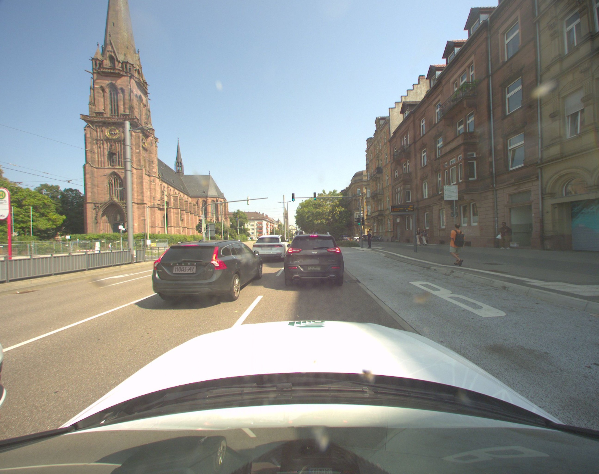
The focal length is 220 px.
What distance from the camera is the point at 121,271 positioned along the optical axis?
40.3 ft

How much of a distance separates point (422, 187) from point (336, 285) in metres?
24.3

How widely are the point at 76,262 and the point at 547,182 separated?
2455 centimetres

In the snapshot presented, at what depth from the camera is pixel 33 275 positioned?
8834 mm

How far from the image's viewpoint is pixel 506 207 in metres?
15.0

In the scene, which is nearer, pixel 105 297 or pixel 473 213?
pixel 105 297

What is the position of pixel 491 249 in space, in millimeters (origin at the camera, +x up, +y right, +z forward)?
(-900, 12217, 14606)

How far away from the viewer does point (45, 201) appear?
144 feet

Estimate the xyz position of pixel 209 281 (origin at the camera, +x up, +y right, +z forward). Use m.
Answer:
(-0.97, -2.03, 4.85)

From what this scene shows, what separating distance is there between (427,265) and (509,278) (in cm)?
319

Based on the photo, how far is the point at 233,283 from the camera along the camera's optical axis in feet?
17.4

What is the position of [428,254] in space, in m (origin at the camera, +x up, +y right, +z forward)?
(-1.16, 7.86, 14.09)

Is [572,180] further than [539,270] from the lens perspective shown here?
Yes

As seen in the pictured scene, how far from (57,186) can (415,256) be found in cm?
9234

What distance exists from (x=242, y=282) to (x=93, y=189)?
235 feet

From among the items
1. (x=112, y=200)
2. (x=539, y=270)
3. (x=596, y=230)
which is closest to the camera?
(x=539, y=270)

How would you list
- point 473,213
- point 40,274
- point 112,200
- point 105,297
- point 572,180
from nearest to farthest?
point 105,297 → point 40,274 → point 572,180 → point 473,213 → point 112,200

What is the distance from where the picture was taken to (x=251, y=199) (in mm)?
23458

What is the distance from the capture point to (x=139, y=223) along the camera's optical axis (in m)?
58.2

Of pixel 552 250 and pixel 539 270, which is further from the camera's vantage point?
pixel 552 250

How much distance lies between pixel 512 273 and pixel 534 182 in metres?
10.7

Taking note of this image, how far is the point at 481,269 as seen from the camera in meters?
7.62

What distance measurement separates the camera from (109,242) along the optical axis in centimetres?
4627
